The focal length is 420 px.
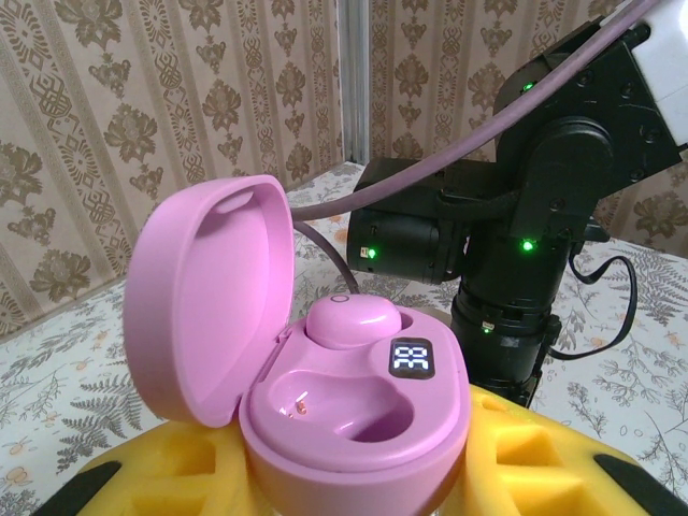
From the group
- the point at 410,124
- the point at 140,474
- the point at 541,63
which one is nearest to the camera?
the point at 140,474

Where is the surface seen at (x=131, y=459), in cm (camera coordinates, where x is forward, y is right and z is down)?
(6.3, -3.3, 3.1)

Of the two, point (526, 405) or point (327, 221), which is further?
point (327, 221)

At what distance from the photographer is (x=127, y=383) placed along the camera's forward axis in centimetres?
40.4

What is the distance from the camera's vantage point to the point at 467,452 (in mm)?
64

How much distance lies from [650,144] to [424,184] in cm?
10.1

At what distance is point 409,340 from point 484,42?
67.1cm

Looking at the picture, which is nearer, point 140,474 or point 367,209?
point 140,474

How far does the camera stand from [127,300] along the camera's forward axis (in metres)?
0.055

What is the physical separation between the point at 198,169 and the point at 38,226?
21.7 cm

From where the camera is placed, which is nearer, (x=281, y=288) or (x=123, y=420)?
(x=281, y=288)

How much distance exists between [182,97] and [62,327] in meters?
0.325

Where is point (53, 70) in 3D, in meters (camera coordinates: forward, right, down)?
(0.441, -0.313, -0.200)

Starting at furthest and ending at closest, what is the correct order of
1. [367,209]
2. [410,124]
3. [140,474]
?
[410,124]
[367,209]
[140,474]

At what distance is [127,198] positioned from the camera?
21.64 inches

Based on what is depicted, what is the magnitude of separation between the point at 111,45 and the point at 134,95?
57mm

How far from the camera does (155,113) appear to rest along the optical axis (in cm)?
54.1

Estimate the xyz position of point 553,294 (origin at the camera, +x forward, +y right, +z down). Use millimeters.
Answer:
(240, 118, 20)

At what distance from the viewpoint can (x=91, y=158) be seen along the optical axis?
49.9cm

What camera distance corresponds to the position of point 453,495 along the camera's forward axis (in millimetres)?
65

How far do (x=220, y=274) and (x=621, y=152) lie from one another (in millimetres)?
180

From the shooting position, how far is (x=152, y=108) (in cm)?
53.4

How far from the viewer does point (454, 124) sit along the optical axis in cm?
72.2
